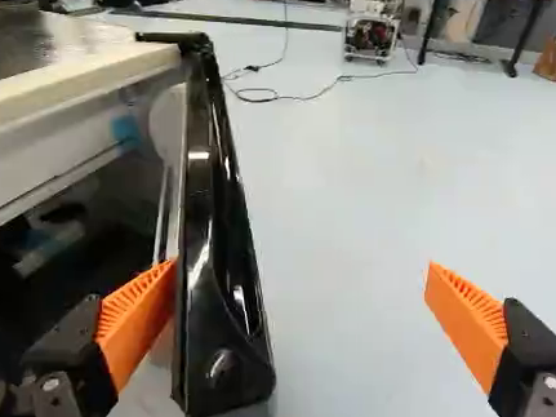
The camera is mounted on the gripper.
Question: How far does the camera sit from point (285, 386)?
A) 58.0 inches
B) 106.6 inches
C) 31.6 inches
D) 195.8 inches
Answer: C

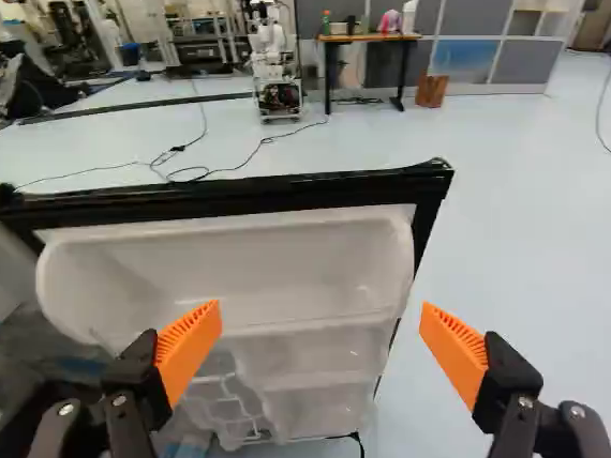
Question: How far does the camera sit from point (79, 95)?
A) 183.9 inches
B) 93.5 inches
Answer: A

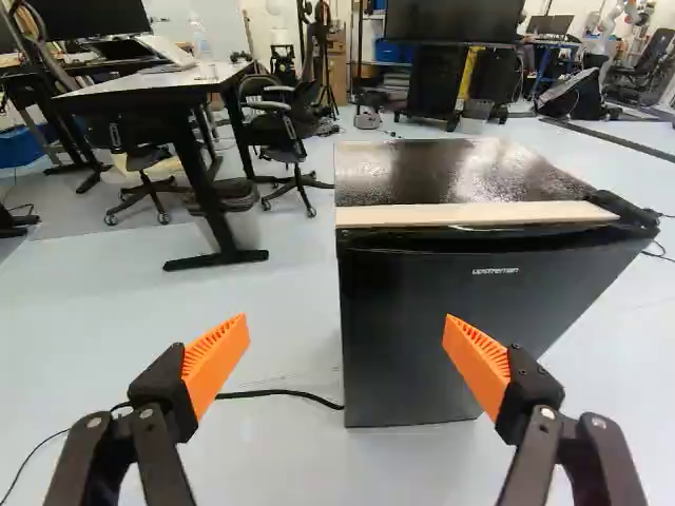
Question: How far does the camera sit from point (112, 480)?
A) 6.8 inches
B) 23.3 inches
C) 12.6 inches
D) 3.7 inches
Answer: D

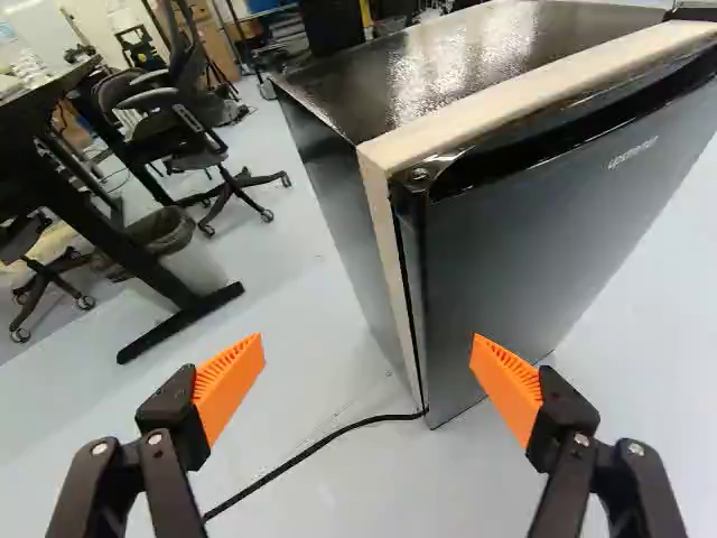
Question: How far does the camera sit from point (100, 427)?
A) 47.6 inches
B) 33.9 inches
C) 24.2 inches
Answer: B

